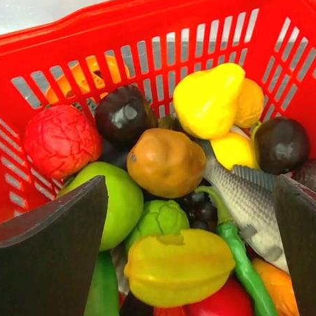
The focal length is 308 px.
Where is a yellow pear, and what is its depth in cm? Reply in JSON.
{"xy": [207, 101], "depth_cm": 31.1}
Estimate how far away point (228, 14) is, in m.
0.304
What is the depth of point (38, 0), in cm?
51.2
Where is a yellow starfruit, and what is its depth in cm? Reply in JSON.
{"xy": [178, 266], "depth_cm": 23.8}
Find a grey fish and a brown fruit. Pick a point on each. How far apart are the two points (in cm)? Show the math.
Grey fish: pixel (245, 206), depth: about 31.1 cm
Brown fruit: pixel (166, 162), depth: about 27.1 cm
Difference in the image plane: about 9.0 cm
Depth difference = 31.1 - 27.1 = 4.0 cm
Straight-line distance = sqrt(difference in the image plane^2 + depth difference^2) = sqrt(9.0^2 + 4.0^2) = 9.8 cm
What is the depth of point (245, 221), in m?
0.307
